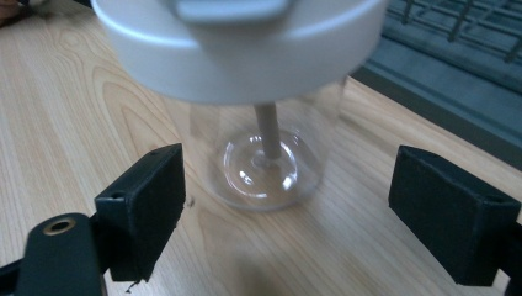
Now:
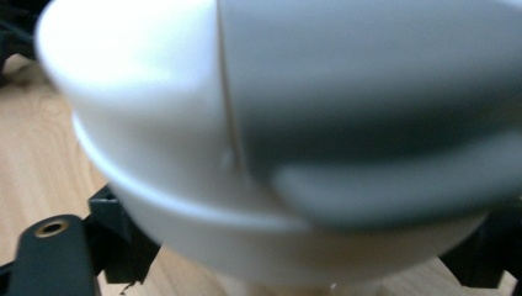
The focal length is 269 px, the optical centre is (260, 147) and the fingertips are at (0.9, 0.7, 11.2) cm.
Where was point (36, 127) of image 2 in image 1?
[58, 54]
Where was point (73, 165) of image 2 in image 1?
[89, 87]
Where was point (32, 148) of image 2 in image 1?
[55, 71]
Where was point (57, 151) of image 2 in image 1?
[76, 75]
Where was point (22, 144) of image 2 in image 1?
[47, 67]
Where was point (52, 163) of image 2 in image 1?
[72, 85]
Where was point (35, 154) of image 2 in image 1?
[57, 77]
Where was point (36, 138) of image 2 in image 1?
[59, 63]
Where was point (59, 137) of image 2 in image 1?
[78, 64]
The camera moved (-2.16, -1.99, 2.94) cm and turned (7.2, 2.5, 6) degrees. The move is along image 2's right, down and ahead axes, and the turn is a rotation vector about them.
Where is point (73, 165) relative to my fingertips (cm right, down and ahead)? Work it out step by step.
Same point in image 1: (89, 87)
Lens distortion: small
Without the rotation = (89, 87) rotated by (-7.2, -2.5, -6) degrees = (71, 139)
Disparity in y = 139 - 165 = -26 px
Pixels from centre = 139 - 147 = -8 px
Depth = (focal length * move down - pixels from centre * move ahead) / disparity = (269 * (-1.99) - (-8) * 2.94) / (-26) = (-535.31 - (-23.52)) / (-26) = -511.79 / (-26) = 19.7 cm
Right of the camera: about -13.9 cm
Down from the camera: about 1.3 cm
From the fingertips = (right, down, depth) - fingertips = (-13.9, 1.3, 19.7) - (0.9, 0.7, 11.2) = (-14.8, 0.6, 8.5) cm
Between the fingers? no
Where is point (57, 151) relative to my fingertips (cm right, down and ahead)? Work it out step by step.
Same point in image 1: (76, 75)
Lens distortion: small
Without the rotation = (76, 75) rotated by (-7.2, -2.5, -6) degrees = (58, 129)
Disparity in y = 129 - 151 = -22 px
Pixels from centre = 129 - 147 = -18 px
Depth = (focal length * move down - pixels from centre * move ahead) / disparity = (269 * (-1.99) - (-18) * 2.94) / (-22) = (-535.31 - (-52.92)) / (-22) = -482.39 / (-22) = 21.9 cm
Right of the camera: about -16.8 cm
Down from the camera: about 0.3 cm
From the fingertips = (right, down, depth) - fingertips = (-16.8, 0.3, 21.9) - (0.9, 0.7, 11.2) = (-17.7, -0.4, 10.7) cm
Between the fingers? no
